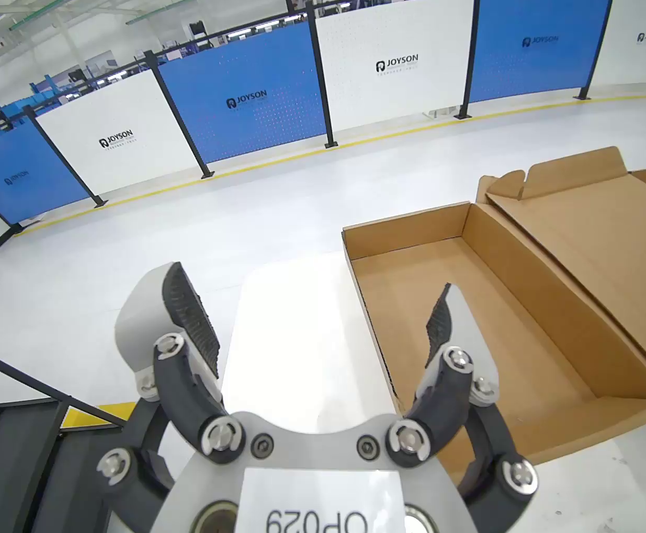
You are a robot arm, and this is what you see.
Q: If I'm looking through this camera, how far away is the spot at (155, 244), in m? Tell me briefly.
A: Along the camera's viewing axis, the spot at (155, 244) is 1.979 m out.
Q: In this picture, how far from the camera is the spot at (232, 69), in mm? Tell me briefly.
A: The estimated depth of the spot at (232, 69) from the camera is 2310 mm.
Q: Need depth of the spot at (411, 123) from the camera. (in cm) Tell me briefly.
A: Looking through the camera, the spot at (411, 123) is about 294.5 cm away.
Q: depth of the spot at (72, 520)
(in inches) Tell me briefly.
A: Looking through the camera, the spot at (72, 520) is about 21.5 in away.
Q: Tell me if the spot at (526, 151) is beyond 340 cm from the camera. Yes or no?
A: No.
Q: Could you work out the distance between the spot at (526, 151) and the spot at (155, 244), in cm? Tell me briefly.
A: The distance from the spot at (526, 151) to the spot at (155, 244) is 319.2 cm.
